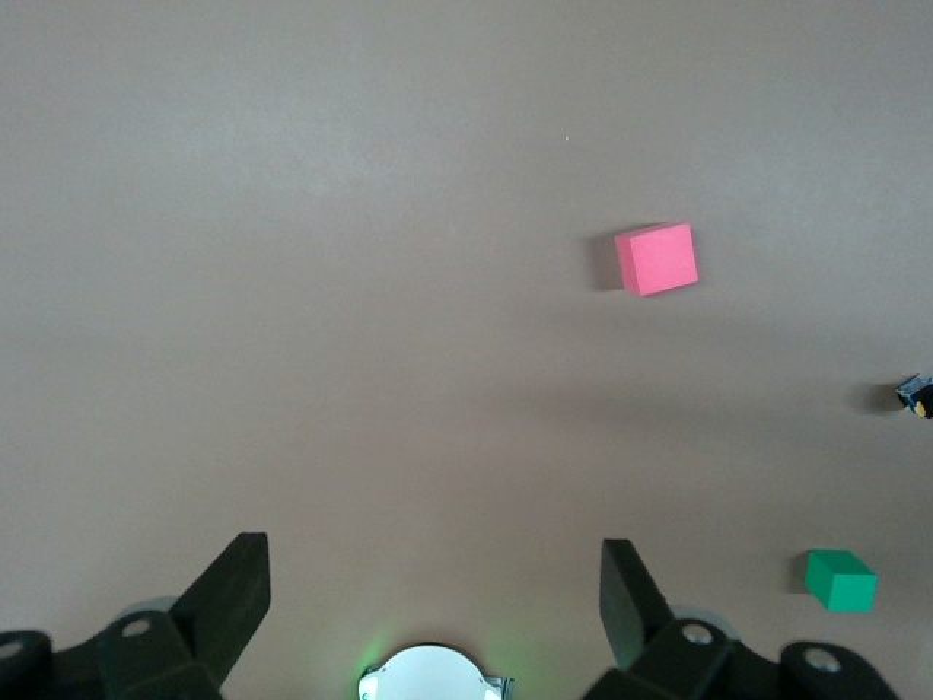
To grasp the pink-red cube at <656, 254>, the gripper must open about 70 millimetres.
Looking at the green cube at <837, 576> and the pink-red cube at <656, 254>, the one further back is the green cube.
